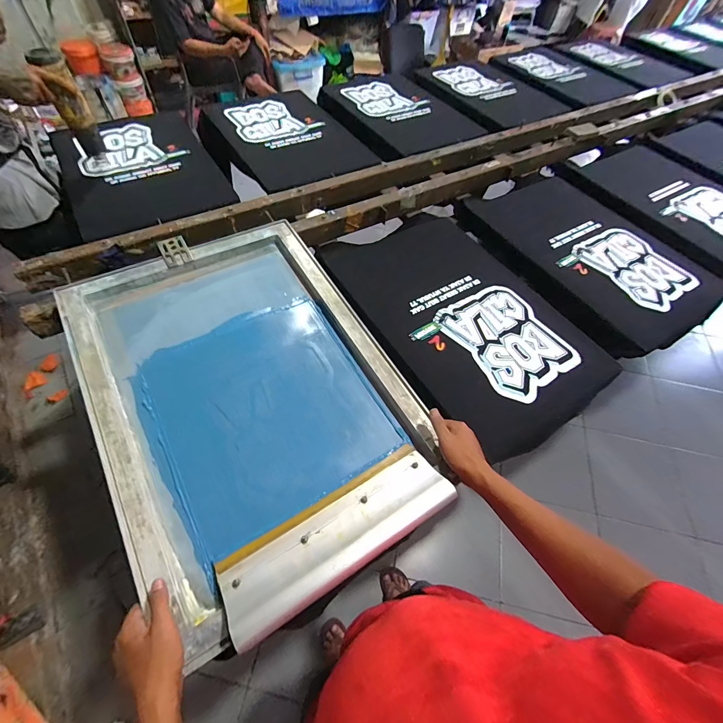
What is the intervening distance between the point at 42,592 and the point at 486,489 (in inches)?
60.56

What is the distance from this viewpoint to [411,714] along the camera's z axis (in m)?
0.28

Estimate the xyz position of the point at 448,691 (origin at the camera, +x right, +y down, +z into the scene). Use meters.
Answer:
(0.065, 0.248, 0.266)

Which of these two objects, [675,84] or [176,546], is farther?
[675,84]

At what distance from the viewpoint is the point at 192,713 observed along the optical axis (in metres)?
1.03

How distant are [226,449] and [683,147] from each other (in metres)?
2.32

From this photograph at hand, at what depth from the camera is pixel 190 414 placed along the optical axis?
59.6 cm

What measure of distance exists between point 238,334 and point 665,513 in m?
1.83

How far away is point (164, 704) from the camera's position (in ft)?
1.18

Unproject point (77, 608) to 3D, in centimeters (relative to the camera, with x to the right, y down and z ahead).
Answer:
(-98.3, 85.4, 122.1)

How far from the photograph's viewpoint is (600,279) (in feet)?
3.04

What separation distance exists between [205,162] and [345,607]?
1.55m

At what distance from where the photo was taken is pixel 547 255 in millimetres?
960

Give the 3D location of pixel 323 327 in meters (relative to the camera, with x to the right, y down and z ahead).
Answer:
(-0.077, -0.067, 0.709)

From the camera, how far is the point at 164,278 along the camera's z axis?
726 millimetres

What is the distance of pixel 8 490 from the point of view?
1334mm

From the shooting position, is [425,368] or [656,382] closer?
[425,368]

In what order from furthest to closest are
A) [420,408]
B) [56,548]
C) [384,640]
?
1. [56,548]
2. [420,408]
3. [384,640]

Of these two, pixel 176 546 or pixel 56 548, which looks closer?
pixel 176 546

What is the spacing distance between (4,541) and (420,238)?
5.647ft

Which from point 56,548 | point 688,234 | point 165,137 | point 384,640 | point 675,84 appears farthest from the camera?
point 675,84

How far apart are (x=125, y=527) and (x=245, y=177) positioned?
123.1 cm

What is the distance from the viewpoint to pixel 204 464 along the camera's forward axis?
55.9 cm
